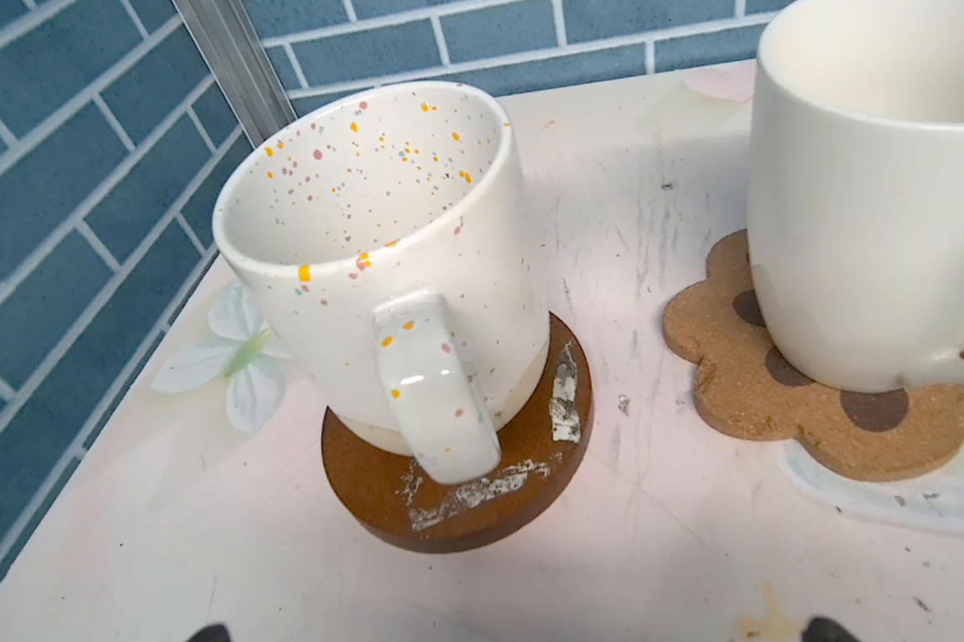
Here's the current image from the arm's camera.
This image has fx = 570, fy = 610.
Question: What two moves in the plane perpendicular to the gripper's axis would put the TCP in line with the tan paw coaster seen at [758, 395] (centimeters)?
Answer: 8.6 cm to the right, then 3.2 cm down

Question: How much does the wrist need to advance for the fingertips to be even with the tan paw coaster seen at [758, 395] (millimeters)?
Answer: 105 mm

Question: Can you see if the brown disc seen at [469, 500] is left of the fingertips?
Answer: yes

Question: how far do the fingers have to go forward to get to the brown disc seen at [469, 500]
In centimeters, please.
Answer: 8.0 cm

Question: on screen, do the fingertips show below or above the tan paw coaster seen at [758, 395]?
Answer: below

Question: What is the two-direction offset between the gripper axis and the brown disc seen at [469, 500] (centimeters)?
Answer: 1.6 cm to the left, then 5.5 cm down

